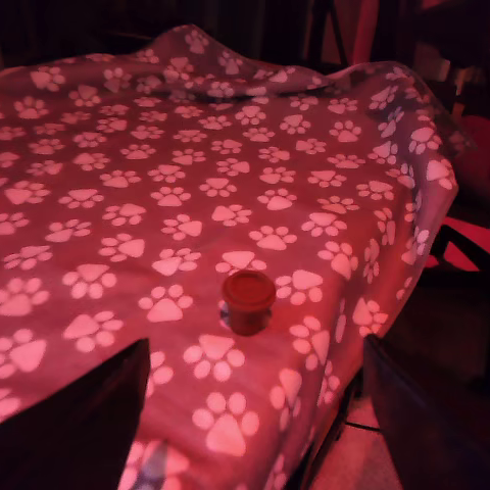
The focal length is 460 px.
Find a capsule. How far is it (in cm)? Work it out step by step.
Position in the image: (248, 300)
Edges: (248, 271), (248, 336)
Apparent size = 336 − 271 = 65 px
True size ≈ 3.7 cm
Depth = focal length × true size / apparent size = 460 × 3.7 / 65 = 26.2 cm
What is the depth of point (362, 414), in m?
1.002
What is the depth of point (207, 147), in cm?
45.5
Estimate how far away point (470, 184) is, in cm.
100.6
